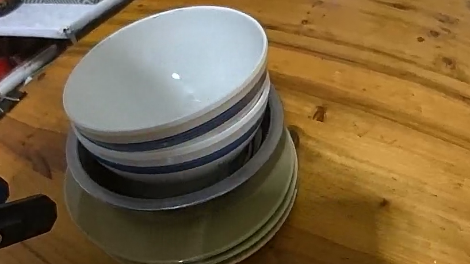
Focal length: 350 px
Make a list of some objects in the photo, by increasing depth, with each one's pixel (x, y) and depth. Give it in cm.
1. white bowl: [234, 129], 15.7 cm
2. white bowl: [203, 163], 16.2 cm
3. gray metal bowl: [106, 186], 18.3 cm
4. white bowl: [169, 73], 20.7 cm

